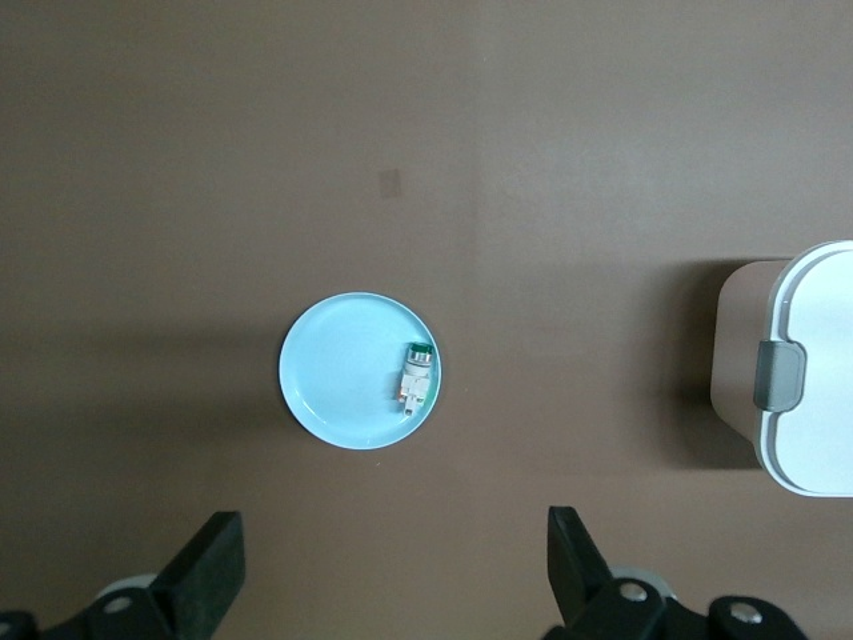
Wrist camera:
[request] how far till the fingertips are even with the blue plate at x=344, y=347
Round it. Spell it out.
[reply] seventeen inches
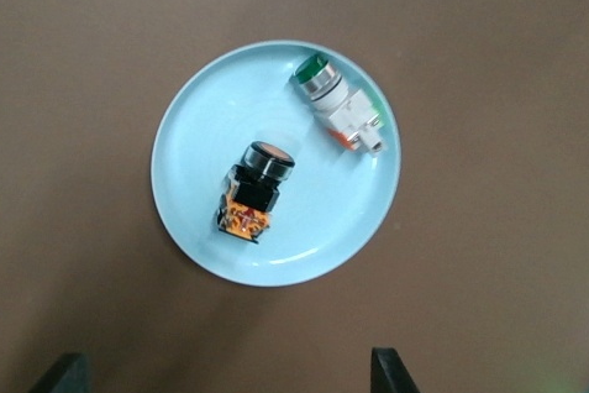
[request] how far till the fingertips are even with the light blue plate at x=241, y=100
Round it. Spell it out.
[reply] seven inches
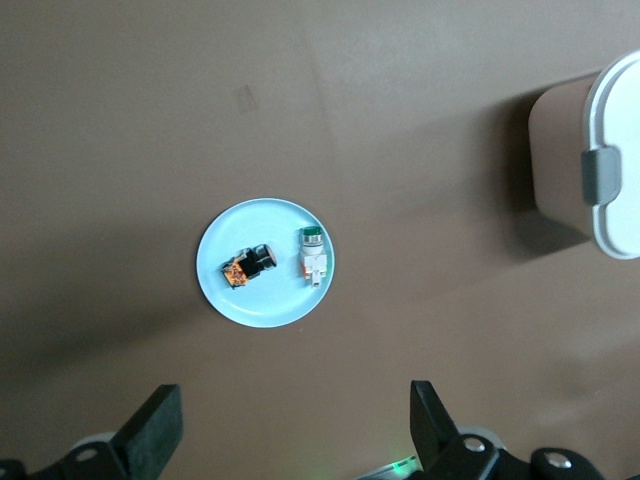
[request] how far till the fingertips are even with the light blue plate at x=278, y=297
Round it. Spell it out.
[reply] fifteen inches
